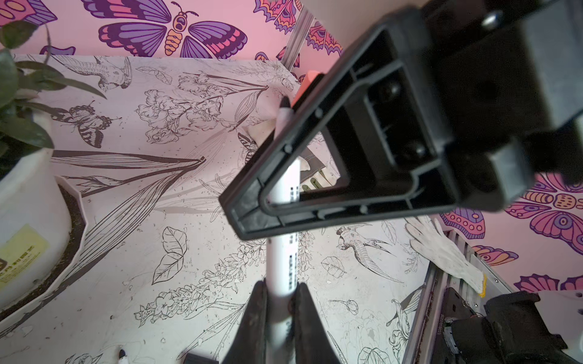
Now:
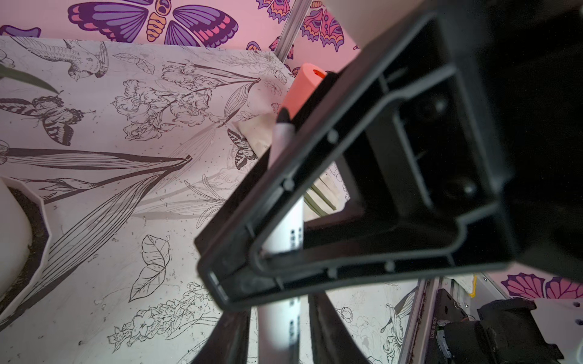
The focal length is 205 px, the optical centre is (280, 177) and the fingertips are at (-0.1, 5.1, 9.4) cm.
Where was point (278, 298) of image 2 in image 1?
[281, 232]
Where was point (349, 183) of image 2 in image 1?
[338, 161]
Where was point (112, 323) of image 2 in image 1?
[138, 302]
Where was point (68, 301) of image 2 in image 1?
[101, 281]
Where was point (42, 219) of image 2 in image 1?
[80, 210]
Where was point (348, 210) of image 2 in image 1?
[338, 184]
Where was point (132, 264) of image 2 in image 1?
[154, 251]
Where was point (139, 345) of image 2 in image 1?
[161, 323]
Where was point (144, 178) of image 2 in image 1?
[164, 177]
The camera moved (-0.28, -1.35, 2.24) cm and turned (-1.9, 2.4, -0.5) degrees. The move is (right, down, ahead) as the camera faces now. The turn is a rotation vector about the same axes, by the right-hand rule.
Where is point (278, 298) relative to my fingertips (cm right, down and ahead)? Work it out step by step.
Same point in image 1: (281, 232)
Lens distortion: small
Without the rotation = (281, 232) rotated by (1.9, -2.4, 0.5) degrees = (272, 225)
Parallax in y = 225 − 298 = -73 px
Pixels from centre = 225 − 177 = 48 px
Depth = (focal length × move down − pixels from centre × move ahead) ÷ parallax = (205 × (-1.35) − 48 × 2.24) ÷ (-73) = (-276.75 − 107.52) ÷ (-73) = -384.27 ÷ (-73) = 5.3 cm
Right of the camera ≈ 0.0 cm
Down from the camera ≈ 2.9 cm
From the fingertips = (right, down, depth) − fingertips = (0.0, 2.9, 5.3) − (-0.1, 5.1, 9.4) = (0.1, -2.2, -4.1) cm
Is that point where the fingertips would close? no
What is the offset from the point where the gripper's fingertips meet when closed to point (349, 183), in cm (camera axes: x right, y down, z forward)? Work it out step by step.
Same point in image 1: (338, 161)
Lens distortion: small
Without the rotation = (338, 161) rotated by (1.9, -2.4, 0.5) degrees = (329, 155)
Parallax in y = 155 − 183 = -28 px
Pixels from centre = 155 − 177 = -22 px
Depth = (focal length × move down − pixels from centre × move ahead) ÷ parallax = (205 × (-1.35) − (-22) × 2.24) ÷ (-28) = (-276.75 − (-49.28)) ÷ (-28) = -227.47 ÷ (-28) = 8.1 cm
Right of the camera = (x − centre x) × depth ÷ focal length = (349 − 280) × 8.1 ÷ 205 = 2.7 cm
Down from the camera = (y − centre y) × depth ÷ focal length = (183 − 177) × 8.1 ÷ 205 = 0.2 cm
From the fingertips = (right, down, depth) − fingertips = (2.7, 0.2, 8.1) − (-0.1, 5.1, 9.4) = (2.8, -4.9, -1.3) cm
Is that point where the fingertips would close? no
